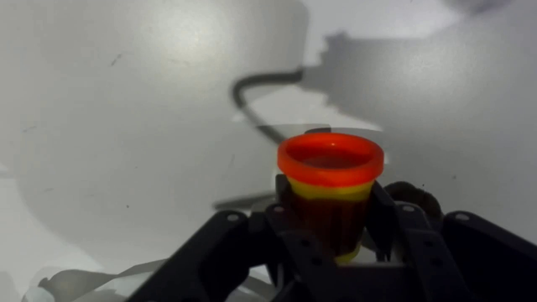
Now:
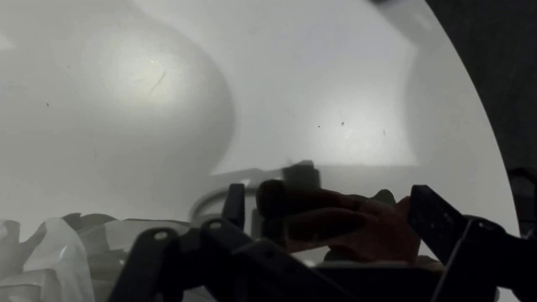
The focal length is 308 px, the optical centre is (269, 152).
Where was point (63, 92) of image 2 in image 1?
[137, 189]
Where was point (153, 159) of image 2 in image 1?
hidden
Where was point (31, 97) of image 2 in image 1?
[110, 197]
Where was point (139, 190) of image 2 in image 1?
hidden
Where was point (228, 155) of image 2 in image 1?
hidden
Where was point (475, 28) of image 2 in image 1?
out of view
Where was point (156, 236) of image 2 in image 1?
on the gripper
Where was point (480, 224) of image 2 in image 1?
on the gripper
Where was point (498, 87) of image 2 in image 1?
out of view
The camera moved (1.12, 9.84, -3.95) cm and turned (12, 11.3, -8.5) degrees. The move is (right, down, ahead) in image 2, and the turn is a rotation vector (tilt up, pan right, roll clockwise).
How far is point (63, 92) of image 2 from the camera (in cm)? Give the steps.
In image 1: (137, 189)
Lens distortion: small
Corrected for the turn = (137, 189) rotated by (-12, -11.3, 8.5) degrees = (39, 237)
Disparity in y = 237 − 92 = 145 px
Pixels from centre = 237 − 152 = 85 px
Depth = (focal length × move down − pixels from centre × move ahead) ÷ disparity = (308 × 9.84 − 85 × (-3.95)) ÷ 145 = (3030.72 − (-335.75)) ÷ 145 = 3366.47 ÷ 145 = 23.2 cm
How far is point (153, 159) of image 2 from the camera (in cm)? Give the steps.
In image 1: hidden, so can't triangulate
Estimated depth ≈ 24.4 cm
